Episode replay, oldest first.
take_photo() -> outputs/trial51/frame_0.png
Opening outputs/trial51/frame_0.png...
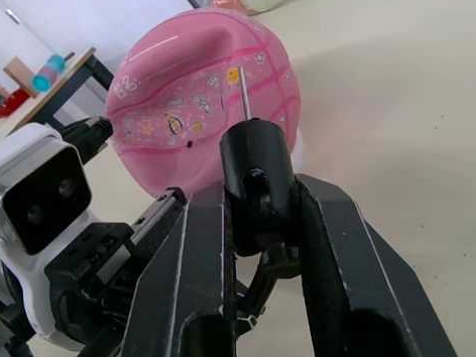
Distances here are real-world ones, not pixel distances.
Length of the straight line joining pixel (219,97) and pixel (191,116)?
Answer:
0.031 m
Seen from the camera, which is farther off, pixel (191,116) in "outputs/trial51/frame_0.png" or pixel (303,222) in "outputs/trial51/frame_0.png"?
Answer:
pixel (191,116) in "outputs/trial51/frame_0.png"
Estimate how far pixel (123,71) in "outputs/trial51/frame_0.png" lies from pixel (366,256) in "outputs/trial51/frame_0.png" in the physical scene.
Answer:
0.303 m
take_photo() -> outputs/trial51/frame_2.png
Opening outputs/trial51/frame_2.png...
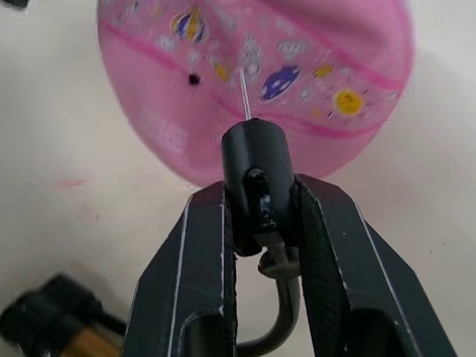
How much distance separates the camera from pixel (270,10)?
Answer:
0.206 m
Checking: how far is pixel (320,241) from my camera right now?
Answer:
0.076 m
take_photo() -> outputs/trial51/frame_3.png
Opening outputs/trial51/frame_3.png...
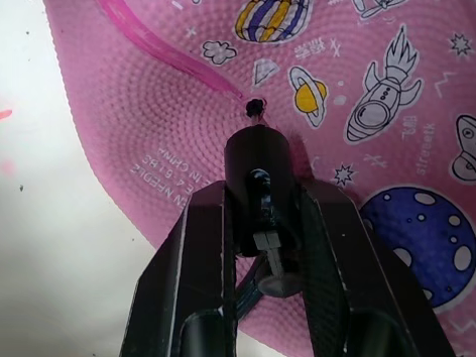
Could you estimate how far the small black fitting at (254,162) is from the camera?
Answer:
0.091 m
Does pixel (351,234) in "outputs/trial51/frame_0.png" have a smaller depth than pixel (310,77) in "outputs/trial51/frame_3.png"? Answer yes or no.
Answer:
yes
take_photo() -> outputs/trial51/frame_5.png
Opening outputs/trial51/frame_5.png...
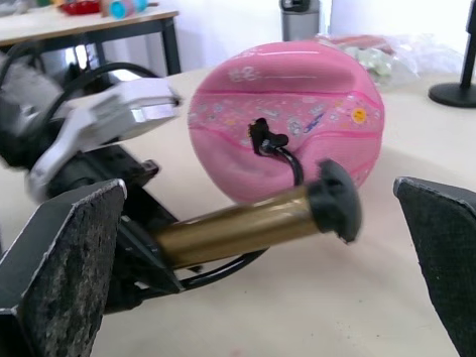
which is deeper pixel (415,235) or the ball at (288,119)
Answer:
the ball at (288,119)
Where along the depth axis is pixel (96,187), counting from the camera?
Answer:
0.090 m
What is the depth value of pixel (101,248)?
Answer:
0.084 m
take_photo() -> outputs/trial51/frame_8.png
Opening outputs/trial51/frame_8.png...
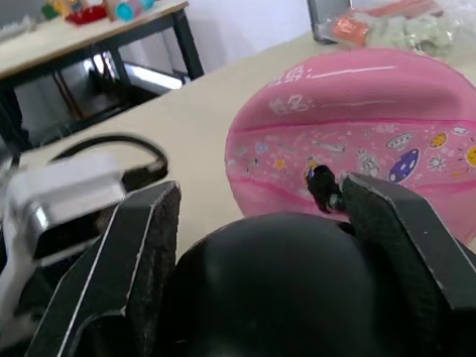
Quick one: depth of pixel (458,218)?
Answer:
0.221 m
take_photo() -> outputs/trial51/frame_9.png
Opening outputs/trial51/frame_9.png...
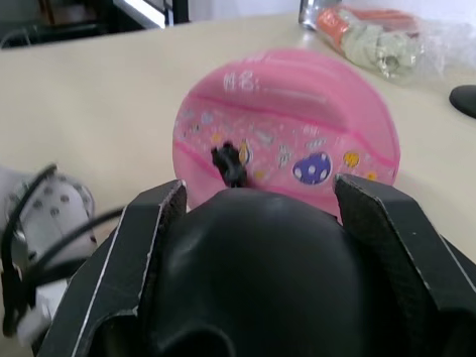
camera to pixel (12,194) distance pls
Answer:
0.256 m
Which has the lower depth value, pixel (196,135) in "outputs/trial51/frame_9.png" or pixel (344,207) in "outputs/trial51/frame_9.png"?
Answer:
pixel (344,207) in "outputs/trial51/frame_9.png"
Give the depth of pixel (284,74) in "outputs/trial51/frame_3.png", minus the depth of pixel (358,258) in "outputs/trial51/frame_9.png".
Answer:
0.034 m
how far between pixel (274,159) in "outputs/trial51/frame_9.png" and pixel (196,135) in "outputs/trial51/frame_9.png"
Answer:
0.073 m
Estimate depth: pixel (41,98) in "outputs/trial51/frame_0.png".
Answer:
1.349 m
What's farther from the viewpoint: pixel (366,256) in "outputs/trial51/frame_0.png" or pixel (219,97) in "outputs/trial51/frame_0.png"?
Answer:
pixel (219,97) in "outputs/trial51/frame_0.png"
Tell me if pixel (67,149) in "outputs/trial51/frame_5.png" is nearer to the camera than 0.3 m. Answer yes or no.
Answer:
yes
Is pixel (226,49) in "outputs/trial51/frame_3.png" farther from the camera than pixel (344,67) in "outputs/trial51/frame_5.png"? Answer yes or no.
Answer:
no
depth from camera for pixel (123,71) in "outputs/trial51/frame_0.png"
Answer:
0.328 m
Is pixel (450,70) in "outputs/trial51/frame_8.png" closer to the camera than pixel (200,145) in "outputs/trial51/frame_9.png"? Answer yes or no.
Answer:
yes
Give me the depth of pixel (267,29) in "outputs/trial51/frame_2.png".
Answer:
0.210 m
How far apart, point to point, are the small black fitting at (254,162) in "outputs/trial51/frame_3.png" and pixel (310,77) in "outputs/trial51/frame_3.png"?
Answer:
0.030 m
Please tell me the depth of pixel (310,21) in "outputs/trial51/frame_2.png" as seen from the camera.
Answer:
0.193 m
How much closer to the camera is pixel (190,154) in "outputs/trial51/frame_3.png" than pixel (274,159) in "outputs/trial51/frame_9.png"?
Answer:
0.189 m
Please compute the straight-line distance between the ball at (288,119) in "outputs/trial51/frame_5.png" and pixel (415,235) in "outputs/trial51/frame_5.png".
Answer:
0.266 m
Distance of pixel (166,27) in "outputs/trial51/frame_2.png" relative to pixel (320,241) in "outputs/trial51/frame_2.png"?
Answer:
0.201 m
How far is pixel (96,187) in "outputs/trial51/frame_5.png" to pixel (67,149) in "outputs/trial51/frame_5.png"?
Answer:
0.165 m
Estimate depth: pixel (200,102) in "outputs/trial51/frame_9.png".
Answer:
0.333 m
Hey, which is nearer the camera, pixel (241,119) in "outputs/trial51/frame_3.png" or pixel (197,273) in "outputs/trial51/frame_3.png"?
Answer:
pixel (197,273) in "outputs/trial51/frame_3.png"
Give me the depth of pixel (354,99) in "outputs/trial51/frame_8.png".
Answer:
0.254 m
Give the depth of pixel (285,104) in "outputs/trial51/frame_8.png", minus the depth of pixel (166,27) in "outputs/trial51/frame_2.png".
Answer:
0.042 m
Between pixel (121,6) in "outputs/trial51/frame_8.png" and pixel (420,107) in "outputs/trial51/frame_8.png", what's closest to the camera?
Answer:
pixel (420,107) in "outputs/trial51/frame_8.png"
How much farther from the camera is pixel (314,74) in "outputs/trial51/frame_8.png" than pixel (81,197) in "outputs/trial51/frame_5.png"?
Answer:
0.183 m
